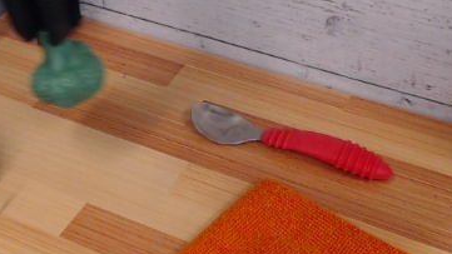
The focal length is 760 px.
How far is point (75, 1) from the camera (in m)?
0.459
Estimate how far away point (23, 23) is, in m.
0.460
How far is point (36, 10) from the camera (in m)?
0.472
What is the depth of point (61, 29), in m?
0.449
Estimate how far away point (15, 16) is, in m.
0.455
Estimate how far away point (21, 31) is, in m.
0.462
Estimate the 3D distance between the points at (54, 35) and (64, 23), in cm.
1.2
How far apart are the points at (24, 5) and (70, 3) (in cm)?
2.8
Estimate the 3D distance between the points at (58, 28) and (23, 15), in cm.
2.7
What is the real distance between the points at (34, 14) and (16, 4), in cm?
2.1
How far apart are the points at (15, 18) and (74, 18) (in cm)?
3.6
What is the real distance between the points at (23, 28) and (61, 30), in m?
0.028
